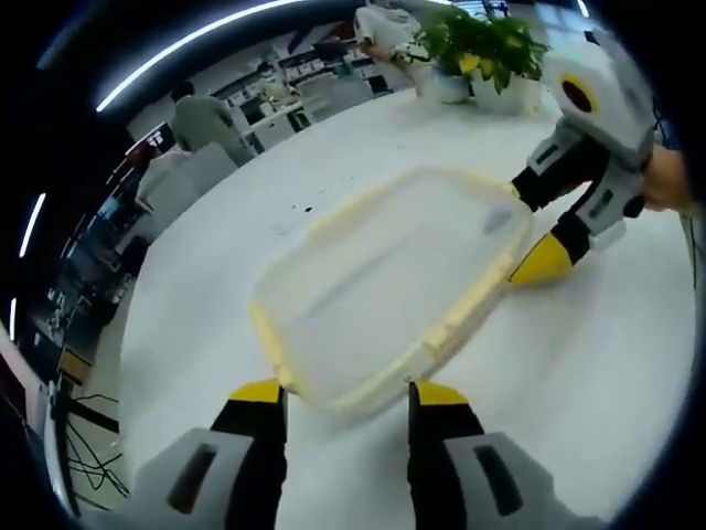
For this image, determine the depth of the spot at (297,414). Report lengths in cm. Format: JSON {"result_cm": 15.3}
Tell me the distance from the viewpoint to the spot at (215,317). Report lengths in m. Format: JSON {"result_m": 0.256}
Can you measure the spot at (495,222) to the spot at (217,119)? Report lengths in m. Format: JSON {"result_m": 2.490}
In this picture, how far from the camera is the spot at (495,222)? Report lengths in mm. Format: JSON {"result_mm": 192}
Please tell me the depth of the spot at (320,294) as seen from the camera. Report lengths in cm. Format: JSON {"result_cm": 21.3}
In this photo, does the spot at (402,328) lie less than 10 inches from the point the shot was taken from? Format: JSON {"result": true}
